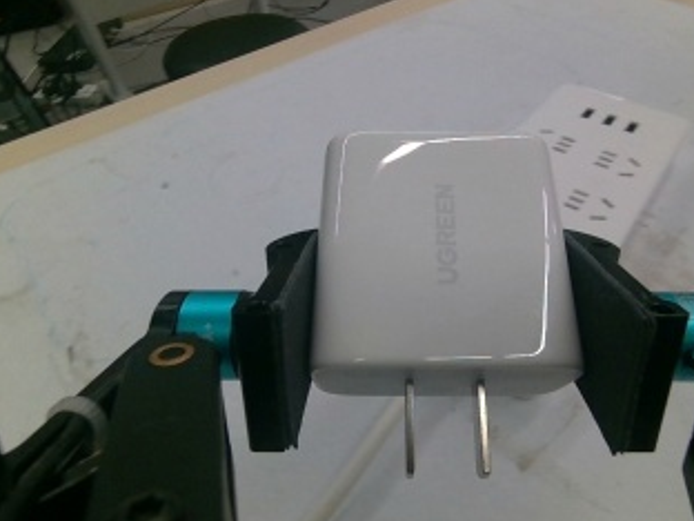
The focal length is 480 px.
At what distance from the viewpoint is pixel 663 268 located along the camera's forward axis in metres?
0.242

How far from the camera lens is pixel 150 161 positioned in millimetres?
352

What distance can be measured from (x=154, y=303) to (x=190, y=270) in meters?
0.026

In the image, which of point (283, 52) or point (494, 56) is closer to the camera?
point (494, 56)

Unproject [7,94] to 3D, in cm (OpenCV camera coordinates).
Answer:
(-100.2, -49.3, 152.1)

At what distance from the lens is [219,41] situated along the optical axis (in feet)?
3.718

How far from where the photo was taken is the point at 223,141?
36.3 centimetres

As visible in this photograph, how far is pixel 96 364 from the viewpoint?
237 mm

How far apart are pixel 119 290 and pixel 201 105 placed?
0.195m

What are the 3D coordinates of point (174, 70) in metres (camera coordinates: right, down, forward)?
(-0.361, -0.402, 1.049)

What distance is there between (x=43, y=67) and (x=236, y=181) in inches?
101.35

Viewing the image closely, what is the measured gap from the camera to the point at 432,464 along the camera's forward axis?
18.6 cm

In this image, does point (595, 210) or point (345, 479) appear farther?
point (595, 210)

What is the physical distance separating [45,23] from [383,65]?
9.951ft

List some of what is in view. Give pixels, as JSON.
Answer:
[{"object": "white charger", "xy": [437, 263]}]

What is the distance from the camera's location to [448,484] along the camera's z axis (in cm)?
18.0

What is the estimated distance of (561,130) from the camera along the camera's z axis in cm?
28.7

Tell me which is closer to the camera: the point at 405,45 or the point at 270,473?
the point at 270,473
